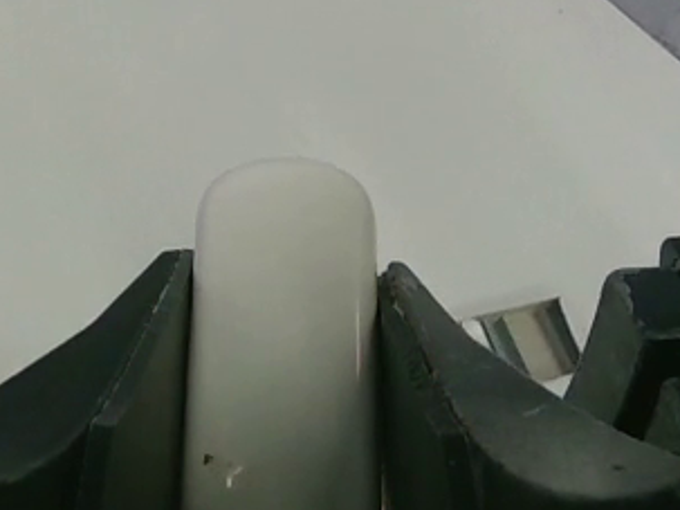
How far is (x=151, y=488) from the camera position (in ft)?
0.344

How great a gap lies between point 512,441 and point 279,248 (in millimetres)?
58

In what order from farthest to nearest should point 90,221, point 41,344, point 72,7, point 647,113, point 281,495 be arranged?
point 647,113
point 72,7
point 90,221
point 41,344
point 281,495

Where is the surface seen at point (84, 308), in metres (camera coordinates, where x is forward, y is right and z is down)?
(0.379, -0.112, 0.023)

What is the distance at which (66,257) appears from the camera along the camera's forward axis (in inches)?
15.26

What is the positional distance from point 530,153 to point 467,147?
4.2cm

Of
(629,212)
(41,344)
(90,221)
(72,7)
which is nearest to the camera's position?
(41,344)

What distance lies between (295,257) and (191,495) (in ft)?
0.116

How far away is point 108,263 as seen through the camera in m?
0.393

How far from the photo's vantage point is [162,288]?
127mm

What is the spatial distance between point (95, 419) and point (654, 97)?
1.863 feet

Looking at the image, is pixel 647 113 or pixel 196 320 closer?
pixel 196 320

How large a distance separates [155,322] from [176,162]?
0.330 meters

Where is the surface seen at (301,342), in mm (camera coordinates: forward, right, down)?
(124, -6, 12)

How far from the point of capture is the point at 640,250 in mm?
510

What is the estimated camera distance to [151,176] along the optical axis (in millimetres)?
424

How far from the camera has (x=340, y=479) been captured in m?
0.120

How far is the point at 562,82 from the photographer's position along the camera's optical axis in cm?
56.5

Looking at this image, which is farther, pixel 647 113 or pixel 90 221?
pixel 647 113

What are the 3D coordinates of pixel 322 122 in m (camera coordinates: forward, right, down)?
(0.478, -0.010, -0.073)

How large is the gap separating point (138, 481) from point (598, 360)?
7.6 cm

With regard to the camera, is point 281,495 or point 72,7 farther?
point 72,7

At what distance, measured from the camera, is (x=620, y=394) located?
0.425 feet
